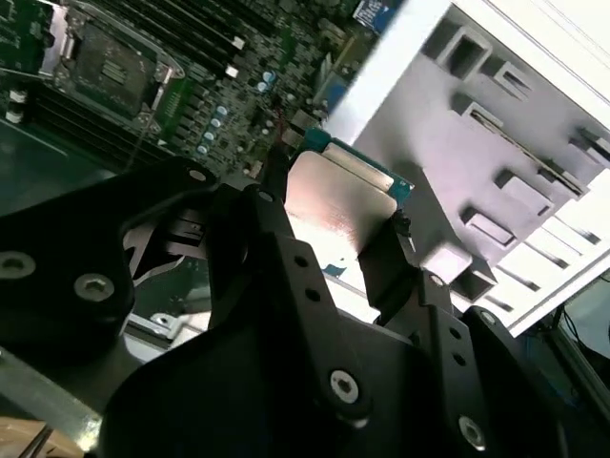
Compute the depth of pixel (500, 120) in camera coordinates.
Maybe 313 millimeters.
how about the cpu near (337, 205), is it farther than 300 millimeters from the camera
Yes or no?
no
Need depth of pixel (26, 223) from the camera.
69 millimeters from the camera.
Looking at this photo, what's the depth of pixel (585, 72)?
The depth is 314 millimeters.
